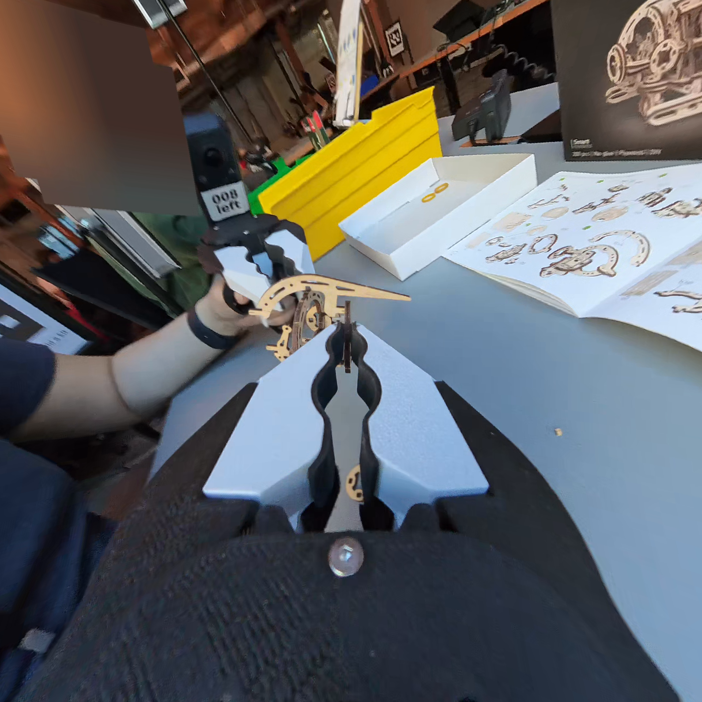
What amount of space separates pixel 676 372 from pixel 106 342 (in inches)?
109.43

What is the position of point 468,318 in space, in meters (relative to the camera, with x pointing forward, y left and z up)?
(0.228, -0.091, 0.025)

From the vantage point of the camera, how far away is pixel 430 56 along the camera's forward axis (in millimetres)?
2118

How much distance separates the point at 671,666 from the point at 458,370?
14.1cm

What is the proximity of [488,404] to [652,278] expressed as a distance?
0.117 meters

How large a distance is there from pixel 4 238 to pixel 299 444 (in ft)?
23.031

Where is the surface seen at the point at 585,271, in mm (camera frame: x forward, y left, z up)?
(189, -151, 51)

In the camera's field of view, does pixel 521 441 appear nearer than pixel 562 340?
Yes

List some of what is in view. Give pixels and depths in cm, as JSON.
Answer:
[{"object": "booklet", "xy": [607, 243], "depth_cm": 19.5}, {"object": "counter", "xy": [532, 380], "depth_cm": 17.0}, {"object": "wooden model", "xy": [304, 315], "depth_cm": 14.8}]

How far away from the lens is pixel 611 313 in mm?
164

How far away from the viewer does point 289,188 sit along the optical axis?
58.2 centimetres

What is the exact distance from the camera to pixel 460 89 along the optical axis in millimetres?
3483

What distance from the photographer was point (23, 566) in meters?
0.203

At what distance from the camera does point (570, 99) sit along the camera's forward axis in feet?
0.869

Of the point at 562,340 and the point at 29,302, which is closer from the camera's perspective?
the point at 562,340

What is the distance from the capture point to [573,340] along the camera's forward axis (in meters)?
0.174

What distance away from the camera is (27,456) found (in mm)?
269

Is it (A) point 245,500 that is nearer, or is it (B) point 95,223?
(A) point 245,500
